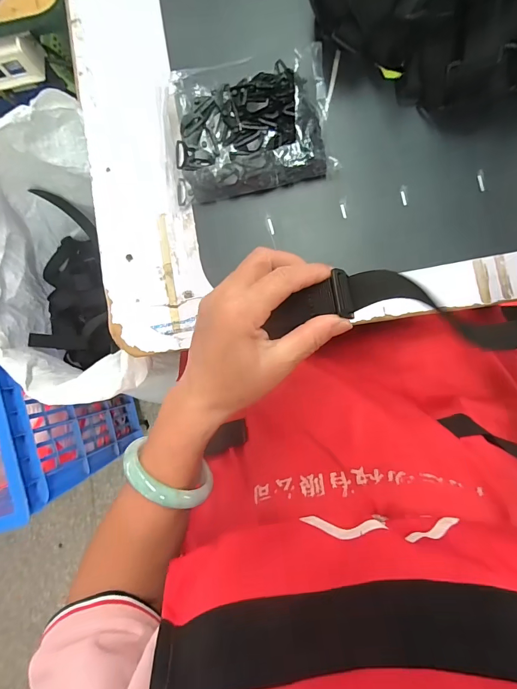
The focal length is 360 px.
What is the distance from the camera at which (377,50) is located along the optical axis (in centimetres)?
35.2

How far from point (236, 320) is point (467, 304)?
0.893 ft

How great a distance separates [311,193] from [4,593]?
147.6cm

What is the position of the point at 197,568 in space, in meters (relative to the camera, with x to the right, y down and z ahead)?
(-0.038, 0.140, 0.224)

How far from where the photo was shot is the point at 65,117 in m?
0.459

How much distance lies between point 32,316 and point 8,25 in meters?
0.396

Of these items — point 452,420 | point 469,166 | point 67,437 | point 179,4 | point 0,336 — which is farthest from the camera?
point 67,437

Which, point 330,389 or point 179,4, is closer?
point 330,389

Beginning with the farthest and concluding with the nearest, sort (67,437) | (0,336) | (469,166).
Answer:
(67,437) → (0,336) → (469,166)

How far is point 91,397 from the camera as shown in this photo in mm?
485

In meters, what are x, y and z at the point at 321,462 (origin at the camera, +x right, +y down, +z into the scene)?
(0.051, 0.096, 0.293)

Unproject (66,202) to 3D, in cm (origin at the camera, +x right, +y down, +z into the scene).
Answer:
(-31.2, -23.1, 58.3)

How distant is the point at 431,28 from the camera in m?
0.332

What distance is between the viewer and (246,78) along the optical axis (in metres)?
0.385

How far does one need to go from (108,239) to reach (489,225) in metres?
0.407

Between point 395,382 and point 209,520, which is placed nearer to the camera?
point 209,520

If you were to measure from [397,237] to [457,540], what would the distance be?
288 millimetres

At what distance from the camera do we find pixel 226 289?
234 millimetres

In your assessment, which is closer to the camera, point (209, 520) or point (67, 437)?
point (209, 520)

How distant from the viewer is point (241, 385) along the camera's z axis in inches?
9.14

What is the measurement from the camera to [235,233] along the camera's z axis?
392 millimetres

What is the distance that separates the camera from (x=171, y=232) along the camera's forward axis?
0.399 m

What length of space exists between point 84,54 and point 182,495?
1.627 feet
